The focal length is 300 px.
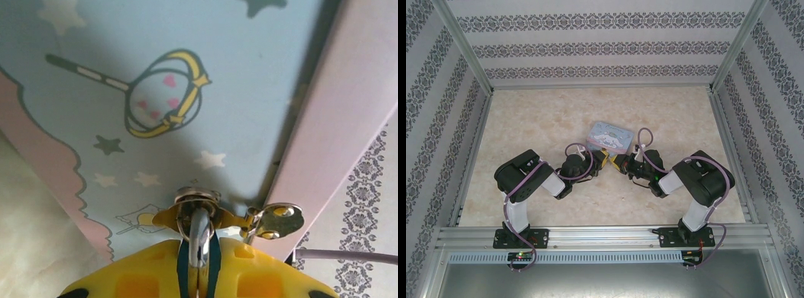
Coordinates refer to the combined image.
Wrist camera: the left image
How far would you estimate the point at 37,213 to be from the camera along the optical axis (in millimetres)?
119

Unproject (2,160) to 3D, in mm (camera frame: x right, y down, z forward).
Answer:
(-64, 4, 96)

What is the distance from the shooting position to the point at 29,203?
0.371 ft

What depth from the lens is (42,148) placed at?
0.072 meters

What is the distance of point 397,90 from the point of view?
0.050m

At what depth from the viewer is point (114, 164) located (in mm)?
76

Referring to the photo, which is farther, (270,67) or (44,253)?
(44,253)

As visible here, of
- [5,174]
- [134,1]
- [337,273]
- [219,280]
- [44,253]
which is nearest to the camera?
[134,1]

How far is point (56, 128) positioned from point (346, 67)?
0.194 feet

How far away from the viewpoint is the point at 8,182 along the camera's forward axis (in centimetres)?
10.1

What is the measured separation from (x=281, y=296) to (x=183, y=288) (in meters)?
0.022

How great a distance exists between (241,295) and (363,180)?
0.699 m

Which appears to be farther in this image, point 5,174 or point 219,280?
point 5,174

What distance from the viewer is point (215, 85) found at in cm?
5.4

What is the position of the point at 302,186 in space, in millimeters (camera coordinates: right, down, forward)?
(26, 9, 74)

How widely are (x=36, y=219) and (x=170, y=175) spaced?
0.245 ft

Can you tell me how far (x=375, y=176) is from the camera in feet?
2.200
